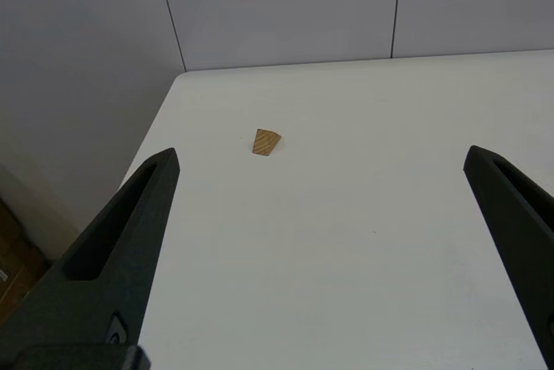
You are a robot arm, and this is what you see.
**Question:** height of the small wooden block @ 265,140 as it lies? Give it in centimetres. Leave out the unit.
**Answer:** 2.0

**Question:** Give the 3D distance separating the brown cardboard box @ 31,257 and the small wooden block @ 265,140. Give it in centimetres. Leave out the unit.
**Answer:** 104.6

